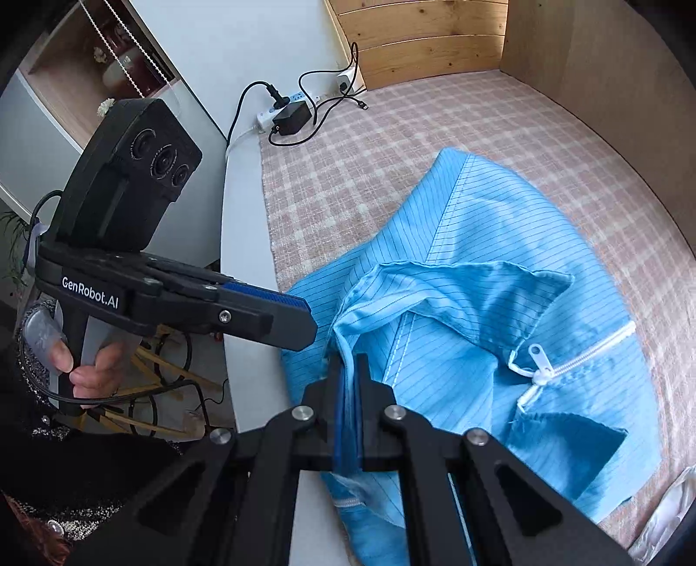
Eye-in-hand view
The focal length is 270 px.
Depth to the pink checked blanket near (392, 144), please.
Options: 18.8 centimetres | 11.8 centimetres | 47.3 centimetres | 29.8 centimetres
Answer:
29.8 centimetres
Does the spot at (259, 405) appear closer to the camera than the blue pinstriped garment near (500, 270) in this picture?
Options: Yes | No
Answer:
No
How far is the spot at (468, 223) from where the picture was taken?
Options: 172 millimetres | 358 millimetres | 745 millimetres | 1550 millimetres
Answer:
172 millimetres
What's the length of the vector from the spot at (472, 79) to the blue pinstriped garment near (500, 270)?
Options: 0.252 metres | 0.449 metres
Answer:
0.449 metres
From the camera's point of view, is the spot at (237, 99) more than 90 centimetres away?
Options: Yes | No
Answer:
No
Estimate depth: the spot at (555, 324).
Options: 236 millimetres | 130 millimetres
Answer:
130 millimetres
